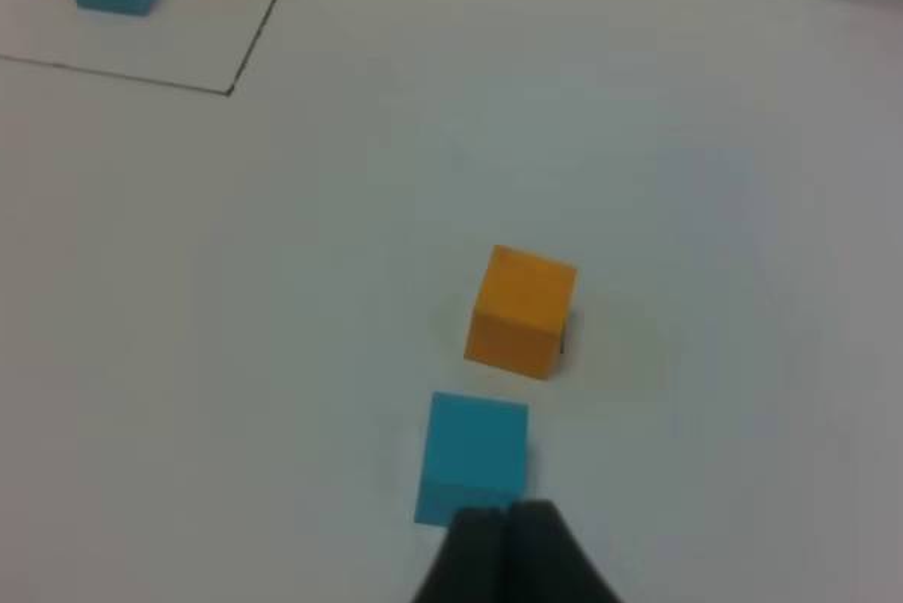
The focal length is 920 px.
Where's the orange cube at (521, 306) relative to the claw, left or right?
right
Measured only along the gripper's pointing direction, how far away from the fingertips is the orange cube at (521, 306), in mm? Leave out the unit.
274
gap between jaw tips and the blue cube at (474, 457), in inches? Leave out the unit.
9.3
